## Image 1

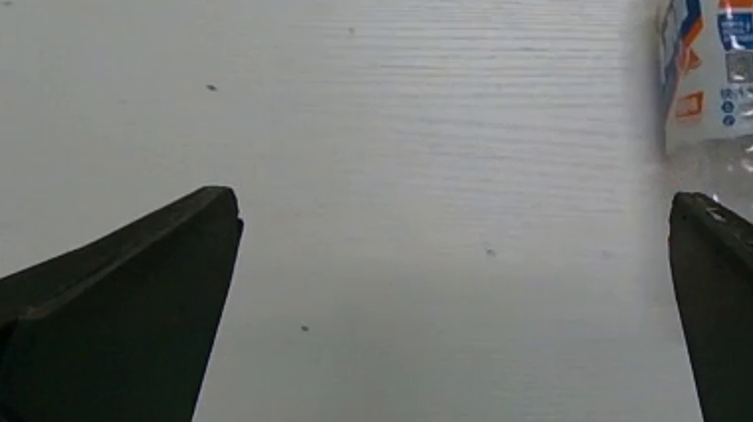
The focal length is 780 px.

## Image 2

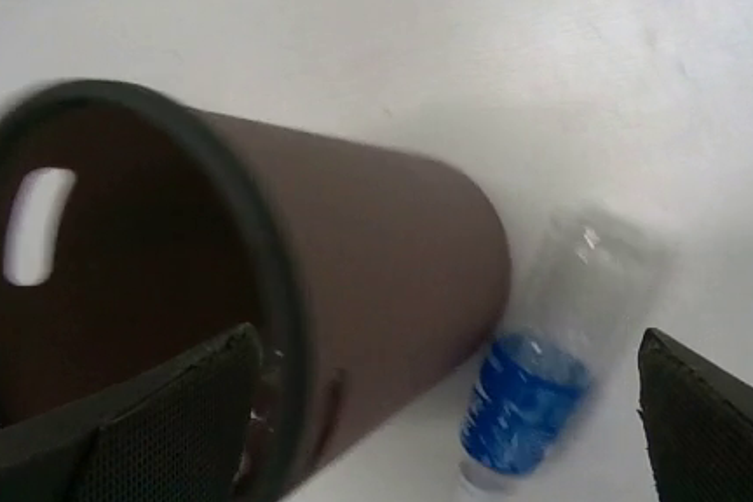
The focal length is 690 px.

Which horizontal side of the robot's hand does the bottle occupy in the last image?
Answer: right
